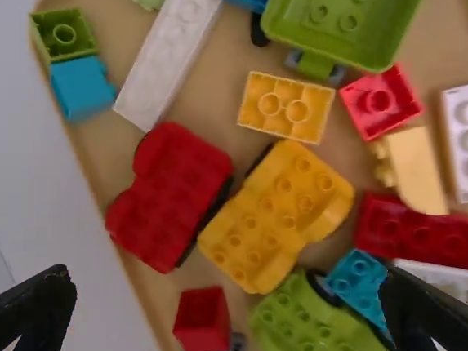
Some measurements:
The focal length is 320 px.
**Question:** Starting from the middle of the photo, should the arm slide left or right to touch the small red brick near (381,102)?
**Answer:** right

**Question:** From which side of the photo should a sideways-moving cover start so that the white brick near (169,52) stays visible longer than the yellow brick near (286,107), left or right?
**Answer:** right

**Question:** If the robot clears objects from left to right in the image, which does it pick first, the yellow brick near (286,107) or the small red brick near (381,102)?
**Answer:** the yellow brick

